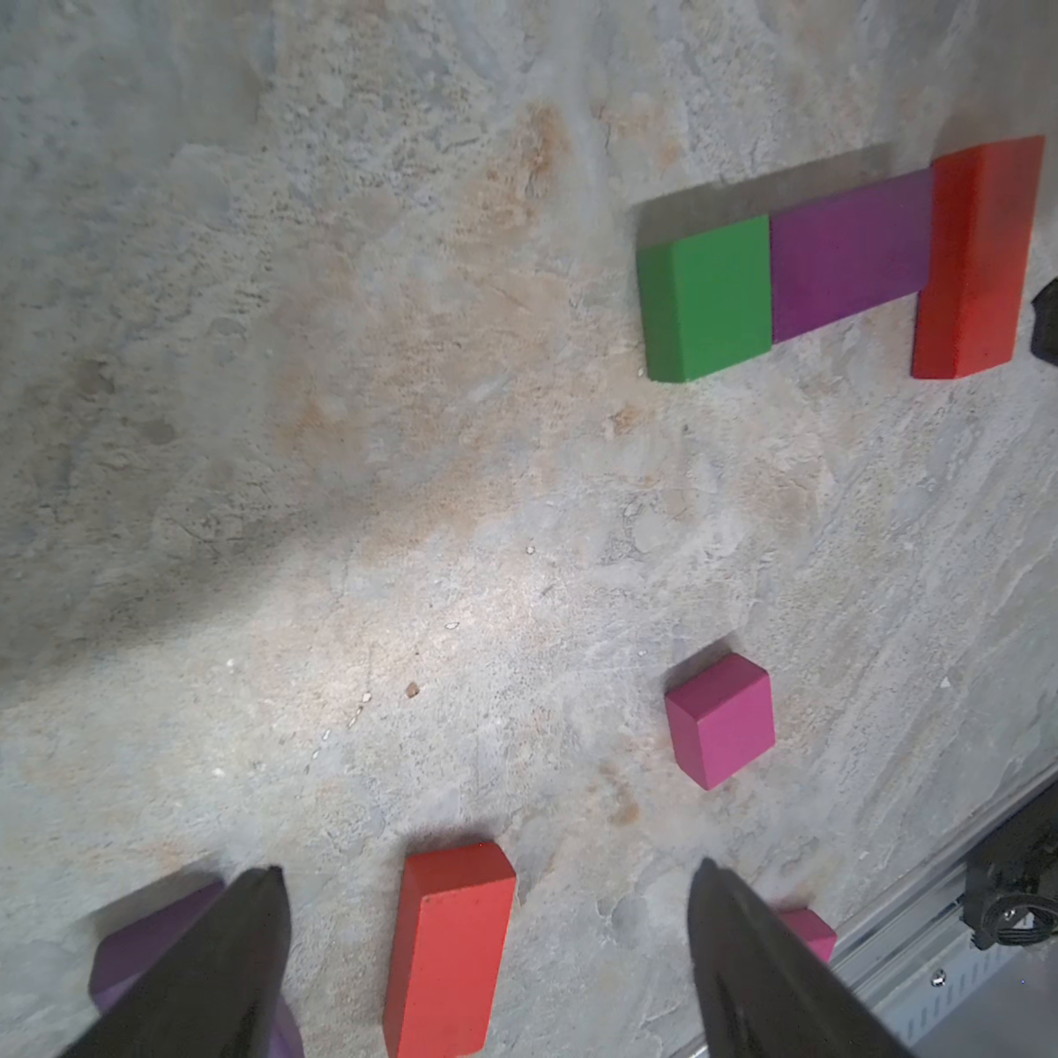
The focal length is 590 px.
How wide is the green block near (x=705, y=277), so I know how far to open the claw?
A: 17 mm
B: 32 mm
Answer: B
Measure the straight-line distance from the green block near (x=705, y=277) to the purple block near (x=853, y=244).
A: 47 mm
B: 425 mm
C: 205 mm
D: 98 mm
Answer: A
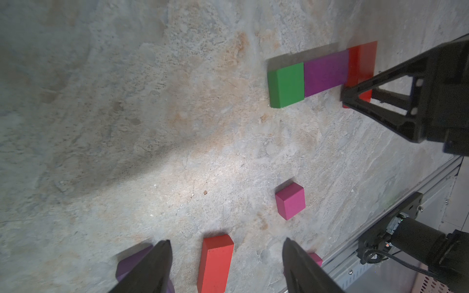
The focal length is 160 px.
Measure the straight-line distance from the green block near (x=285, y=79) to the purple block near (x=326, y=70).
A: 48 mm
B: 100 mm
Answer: A
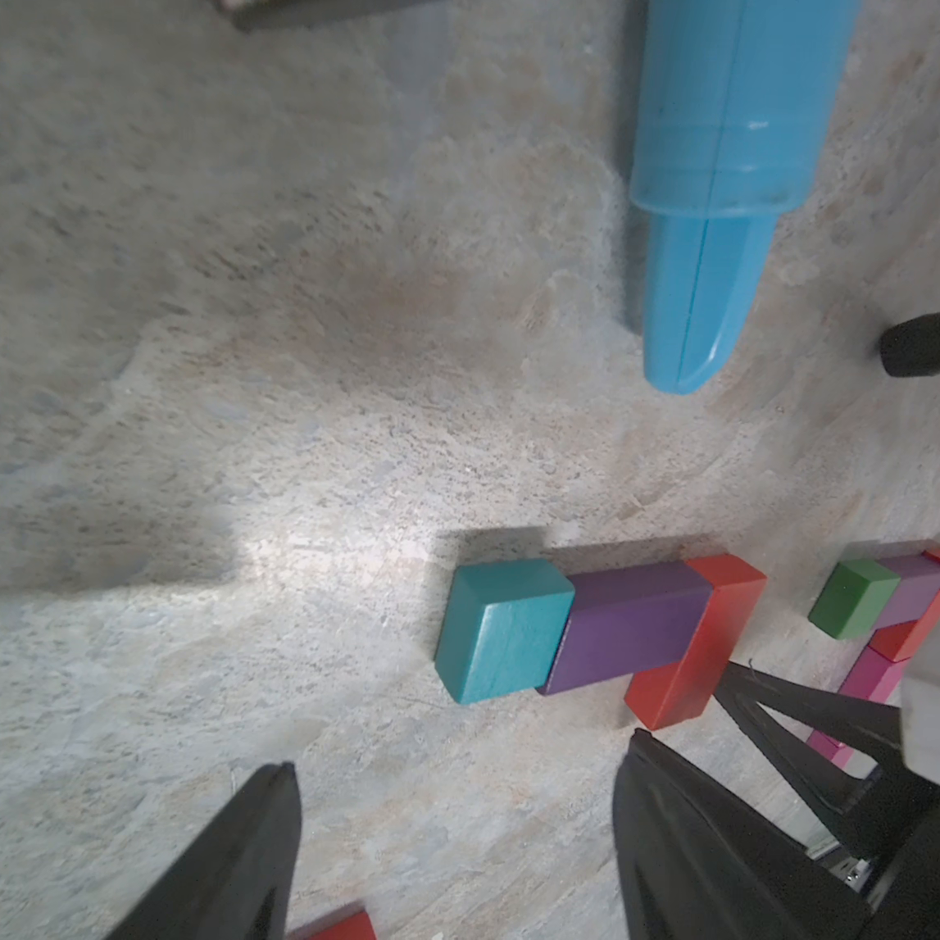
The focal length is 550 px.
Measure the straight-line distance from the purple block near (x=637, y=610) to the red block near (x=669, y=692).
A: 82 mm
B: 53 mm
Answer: B
